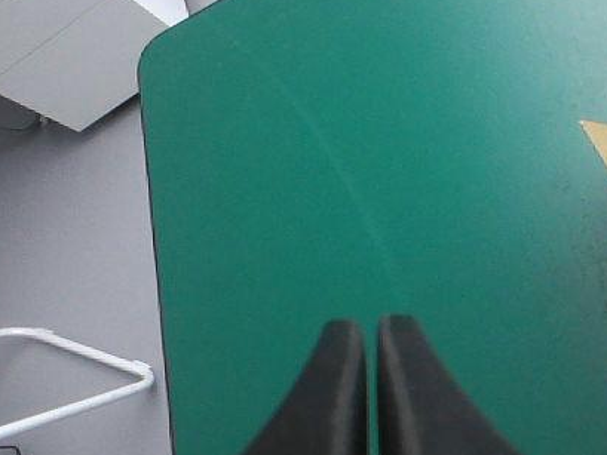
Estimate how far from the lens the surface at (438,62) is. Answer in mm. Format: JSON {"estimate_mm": 509}
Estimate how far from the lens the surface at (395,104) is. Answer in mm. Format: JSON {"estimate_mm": 519}
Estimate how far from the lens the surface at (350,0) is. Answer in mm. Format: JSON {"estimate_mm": 565}
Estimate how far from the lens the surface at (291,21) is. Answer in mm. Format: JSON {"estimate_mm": 592}
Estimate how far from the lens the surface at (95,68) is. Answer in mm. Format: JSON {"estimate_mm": 1822}
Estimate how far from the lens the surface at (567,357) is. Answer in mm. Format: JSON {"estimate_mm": 415}
